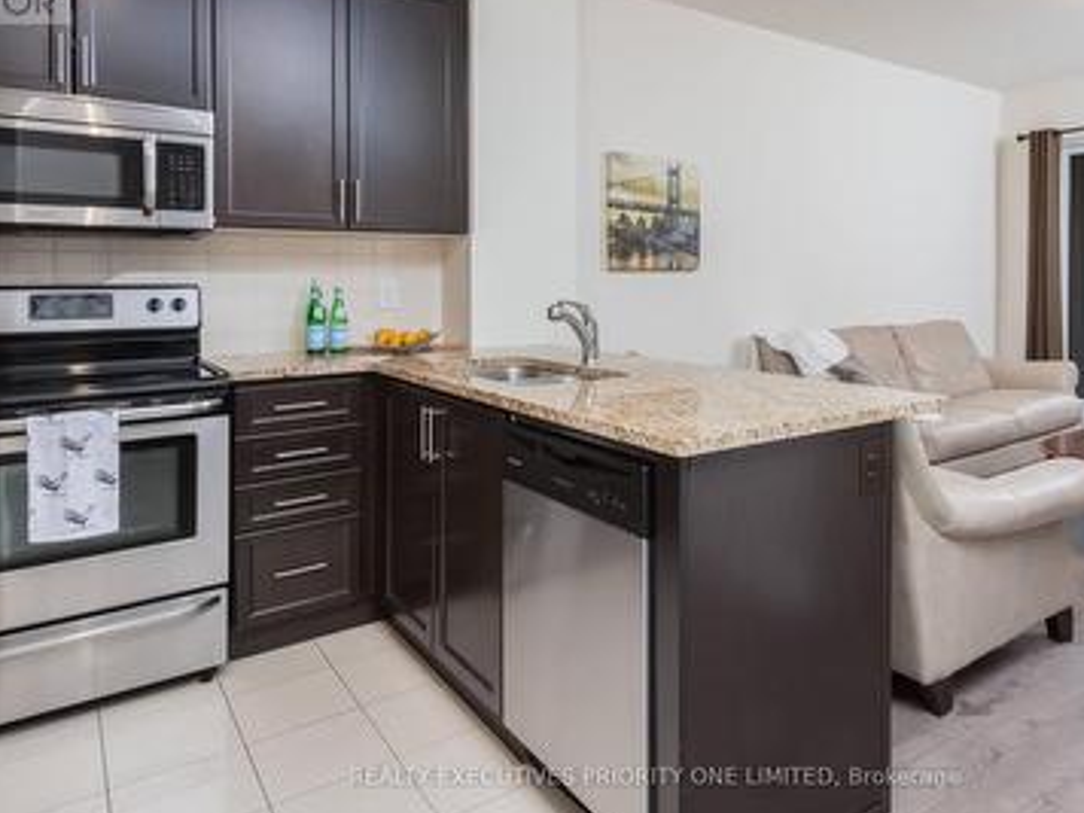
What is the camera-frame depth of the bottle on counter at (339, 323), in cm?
314.8
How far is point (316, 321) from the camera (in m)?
3.102
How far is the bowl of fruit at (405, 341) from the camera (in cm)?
320.7
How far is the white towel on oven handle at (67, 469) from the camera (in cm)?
218.4
